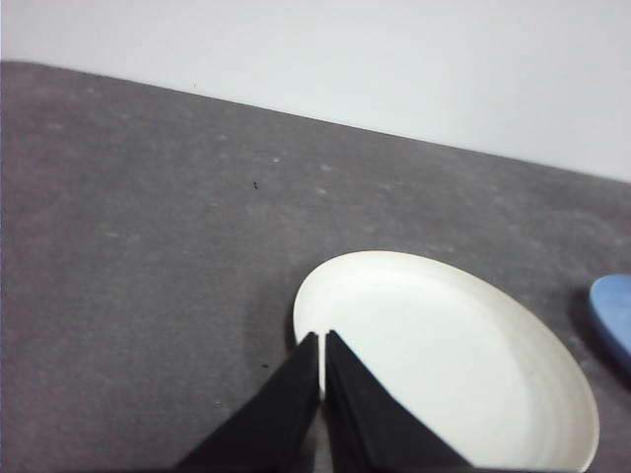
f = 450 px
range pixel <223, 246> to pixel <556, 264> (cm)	36.9
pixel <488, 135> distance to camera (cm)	80.3
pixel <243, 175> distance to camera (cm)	48.8
